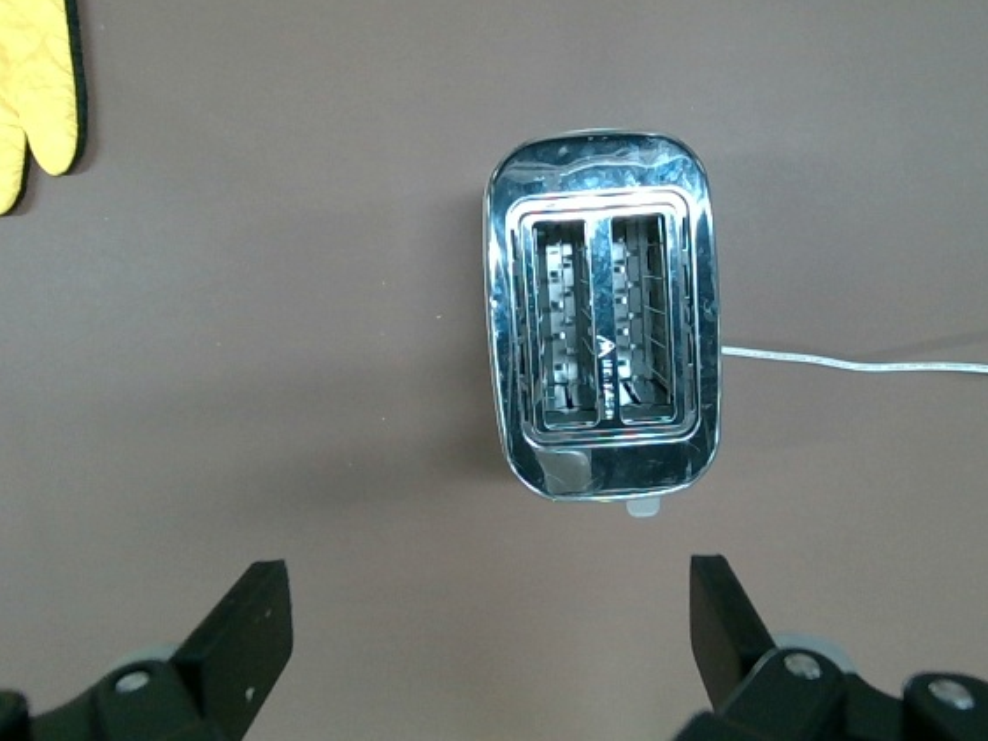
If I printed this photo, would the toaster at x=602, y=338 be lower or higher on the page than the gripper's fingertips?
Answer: The toaster at x=602, y=338 is higher in the photo.
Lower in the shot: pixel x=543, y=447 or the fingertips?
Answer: The fingertips are lower in the shot.
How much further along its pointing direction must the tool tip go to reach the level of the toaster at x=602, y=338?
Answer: Looks like 29.6 cm.
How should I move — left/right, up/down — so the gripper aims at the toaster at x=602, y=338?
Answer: 5.8 cm to the right and 1.5 cm up.
